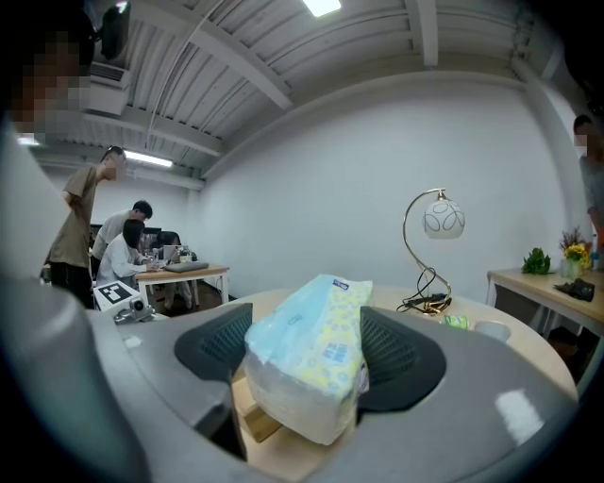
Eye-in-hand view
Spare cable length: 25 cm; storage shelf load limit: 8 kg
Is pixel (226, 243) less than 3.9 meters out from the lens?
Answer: yep
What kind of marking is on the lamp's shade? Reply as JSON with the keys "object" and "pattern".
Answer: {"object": "lamp shade", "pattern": "dark curving loops on white"}
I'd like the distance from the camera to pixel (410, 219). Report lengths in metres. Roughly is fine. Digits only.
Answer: 1.0
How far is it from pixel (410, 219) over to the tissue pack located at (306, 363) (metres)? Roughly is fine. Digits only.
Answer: 1.3
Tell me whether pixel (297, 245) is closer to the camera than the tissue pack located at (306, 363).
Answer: nope
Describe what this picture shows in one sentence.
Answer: A gripper holds a soft plastic-wrapped pack over a round table with a lamp on it, in a white-walled room where several people are standing or sitting near other tables.
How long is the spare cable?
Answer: The spare cable is 25 cm long.
